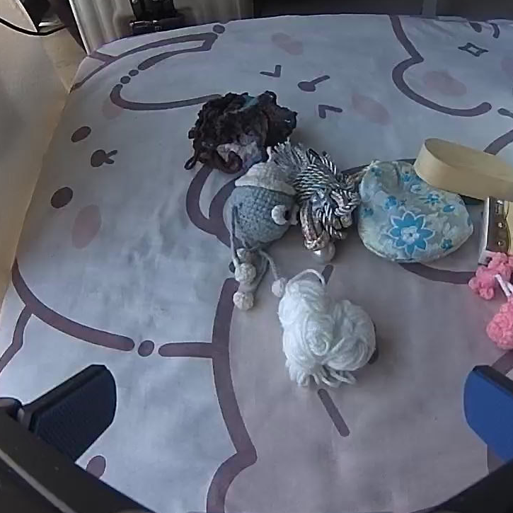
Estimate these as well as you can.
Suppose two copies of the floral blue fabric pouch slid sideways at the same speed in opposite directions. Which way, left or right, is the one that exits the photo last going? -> left
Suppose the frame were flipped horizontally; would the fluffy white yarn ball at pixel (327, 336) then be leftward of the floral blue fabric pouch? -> no
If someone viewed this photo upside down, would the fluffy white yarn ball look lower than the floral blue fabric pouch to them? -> no
